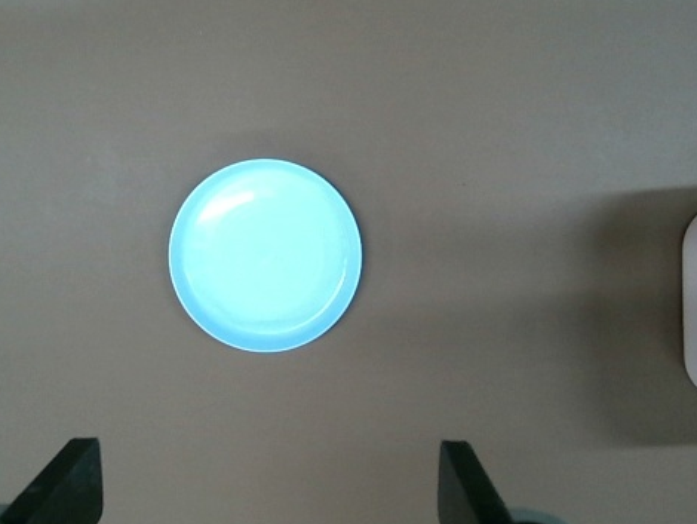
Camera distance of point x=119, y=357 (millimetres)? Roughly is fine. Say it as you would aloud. Five hundred sixty-three millimetres
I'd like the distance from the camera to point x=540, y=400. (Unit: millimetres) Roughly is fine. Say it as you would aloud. Five hundred eighty-nine millimetres
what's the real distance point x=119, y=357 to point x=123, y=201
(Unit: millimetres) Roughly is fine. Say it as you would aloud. One hundred fifty-six millimetres
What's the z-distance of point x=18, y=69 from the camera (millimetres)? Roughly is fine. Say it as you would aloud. Five hundred thirty-five millimetres
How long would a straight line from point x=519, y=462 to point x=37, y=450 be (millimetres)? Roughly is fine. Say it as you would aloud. Four hundred ninety-one millimetres
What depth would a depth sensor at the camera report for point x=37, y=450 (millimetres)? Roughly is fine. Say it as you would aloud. Five hundred sixty-six millimetres
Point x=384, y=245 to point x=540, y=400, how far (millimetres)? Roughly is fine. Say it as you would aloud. Two hundred twenty millimetres
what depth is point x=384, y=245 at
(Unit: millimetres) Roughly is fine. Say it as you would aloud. Five hundred sixty-eight millimetres
